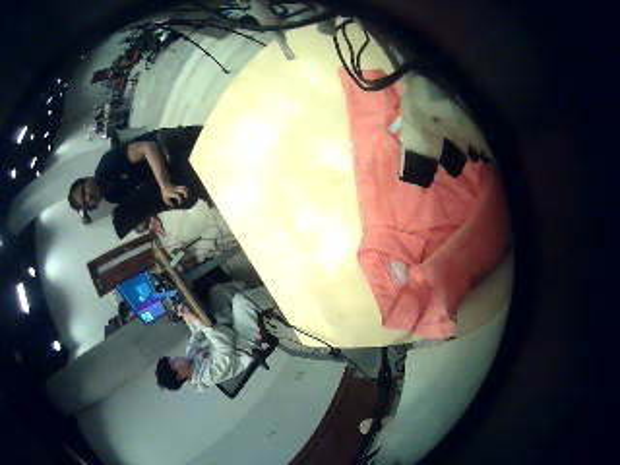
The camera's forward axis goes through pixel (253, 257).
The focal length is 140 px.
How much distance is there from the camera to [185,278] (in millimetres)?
1010

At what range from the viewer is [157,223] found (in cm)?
100.4

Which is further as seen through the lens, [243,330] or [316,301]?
[243,330]

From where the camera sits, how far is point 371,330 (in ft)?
0.897

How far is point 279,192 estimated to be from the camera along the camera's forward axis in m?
0.285

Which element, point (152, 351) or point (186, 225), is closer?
point (152, 351)

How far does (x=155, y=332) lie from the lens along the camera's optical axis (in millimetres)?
1631

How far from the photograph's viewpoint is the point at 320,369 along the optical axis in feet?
4.512

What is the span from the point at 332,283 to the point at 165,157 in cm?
89.9

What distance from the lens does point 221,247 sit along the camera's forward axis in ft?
6.037

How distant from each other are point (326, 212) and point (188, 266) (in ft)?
8.106

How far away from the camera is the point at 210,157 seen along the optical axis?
1.158 feet

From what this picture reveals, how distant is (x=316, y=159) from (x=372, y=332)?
0.410 metres

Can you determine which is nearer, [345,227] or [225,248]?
[345,227]

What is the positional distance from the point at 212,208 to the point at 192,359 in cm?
155.2

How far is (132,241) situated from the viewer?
3197 millimetres

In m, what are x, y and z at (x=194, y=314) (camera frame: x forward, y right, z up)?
(1.021, -0.451, -0.439)

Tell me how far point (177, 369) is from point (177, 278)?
695 millimetres

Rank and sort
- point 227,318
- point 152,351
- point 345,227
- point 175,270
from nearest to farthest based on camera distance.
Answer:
point 345,227
point 175,270
point 227,318
point 152,351

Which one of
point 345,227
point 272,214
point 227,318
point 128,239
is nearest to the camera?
point 345,227

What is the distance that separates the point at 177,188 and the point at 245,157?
0.479 metres

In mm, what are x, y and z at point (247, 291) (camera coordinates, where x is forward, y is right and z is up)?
(1091, -50, -260)

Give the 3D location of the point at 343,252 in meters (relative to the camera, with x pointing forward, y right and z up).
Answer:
(0.255, 0.176, 0.010)
